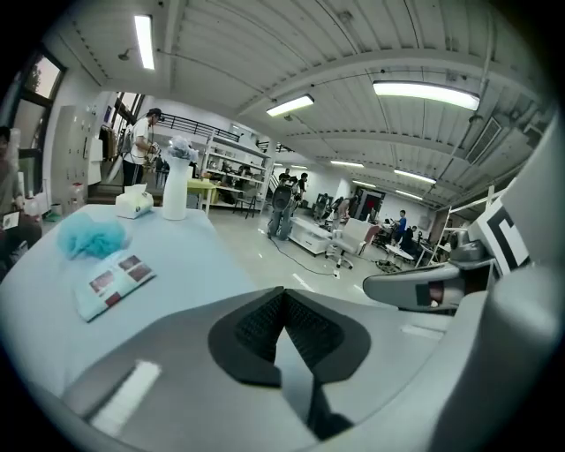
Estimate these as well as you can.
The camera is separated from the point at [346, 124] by 2.6 m.
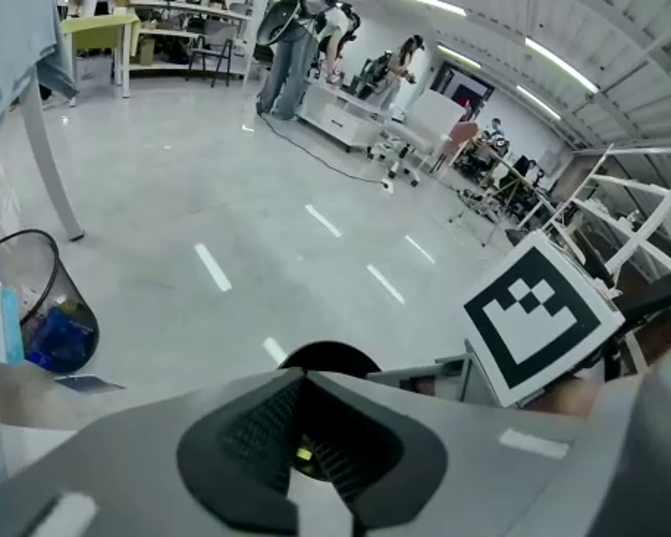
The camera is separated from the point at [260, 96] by 1.8 m.
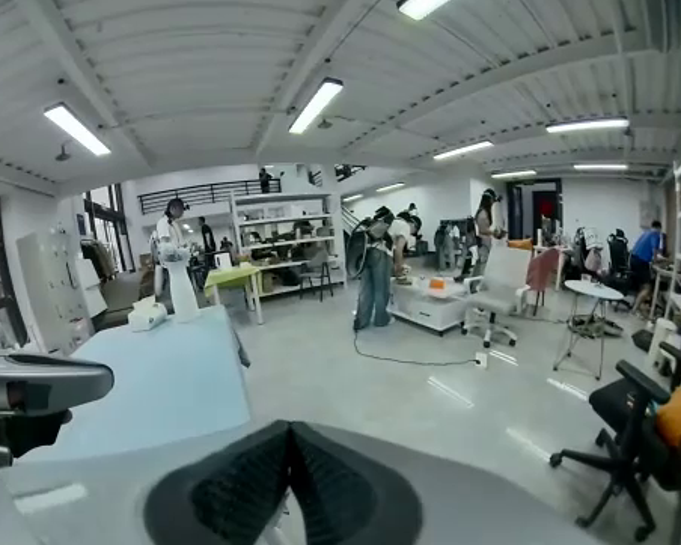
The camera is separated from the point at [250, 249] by 3.7 m.
